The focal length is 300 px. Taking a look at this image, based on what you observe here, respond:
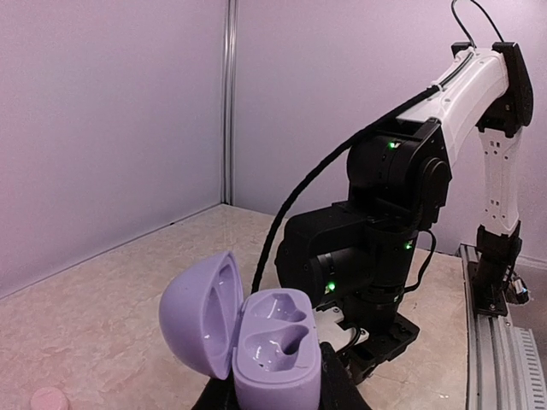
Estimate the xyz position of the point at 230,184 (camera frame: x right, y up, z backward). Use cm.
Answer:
(-14.7, 7.2, -100.4)

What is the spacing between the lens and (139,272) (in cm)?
53.3

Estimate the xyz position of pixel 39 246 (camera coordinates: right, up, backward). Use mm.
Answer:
(-475, -83, -479)

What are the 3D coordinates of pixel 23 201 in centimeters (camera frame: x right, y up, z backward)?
(-47.7, 0.8, -43.6)

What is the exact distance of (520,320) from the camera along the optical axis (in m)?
0.378

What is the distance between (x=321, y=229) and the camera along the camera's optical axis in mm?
204

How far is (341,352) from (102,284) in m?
0.440

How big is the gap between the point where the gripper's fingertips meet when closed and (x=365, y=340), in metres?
0.206

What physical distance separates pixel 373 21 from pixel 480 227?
561 millimetres

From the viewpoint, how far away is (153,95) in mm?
672

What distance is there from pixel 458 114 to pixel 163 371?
1.384 feet

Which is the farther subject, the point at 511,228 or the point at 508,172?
the point at 511,228

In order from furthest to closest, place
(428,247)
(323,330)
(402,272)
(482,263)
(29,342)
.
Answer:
(428,247), (482,263), (29,342), (323,330), (402,272)

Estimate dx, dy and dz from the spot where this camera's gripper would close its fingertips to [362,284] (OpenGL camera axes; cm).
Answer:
(6.8, -1.2, -13.1)

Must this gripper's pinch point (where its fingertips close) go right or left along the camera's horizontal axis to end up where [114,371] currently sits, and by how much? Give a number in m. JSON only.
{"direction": "left", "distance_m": 0.200}

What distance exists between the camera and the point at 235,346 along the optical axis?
73 mm

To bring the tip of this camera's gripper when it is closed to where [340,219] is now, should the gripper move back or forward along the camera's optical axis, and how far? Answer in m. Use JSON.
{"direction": "forward", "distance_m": 0.124}

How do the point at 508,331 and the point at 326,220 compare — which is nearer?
the point at 326,220

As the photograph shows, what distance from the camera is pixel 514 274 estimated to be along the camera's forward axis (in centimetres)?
50.2

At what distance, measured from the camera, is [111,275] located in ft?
1.673

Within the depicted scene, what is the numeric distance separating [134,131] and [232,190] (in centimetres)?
42.8

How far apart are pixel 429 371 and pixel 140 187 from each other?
707 mm

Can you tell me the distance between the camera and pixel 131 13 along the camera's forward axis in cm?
54.4

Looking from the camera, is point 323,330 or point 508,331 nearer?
point 323,330

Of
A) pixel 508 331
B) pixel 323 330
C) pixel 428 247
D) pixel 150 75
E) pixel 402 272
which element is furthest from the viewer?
pixel 428 247

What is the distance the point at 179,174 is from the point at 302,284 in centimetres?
68.0

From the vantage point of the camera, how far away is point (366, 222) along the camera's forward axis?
21.9cm
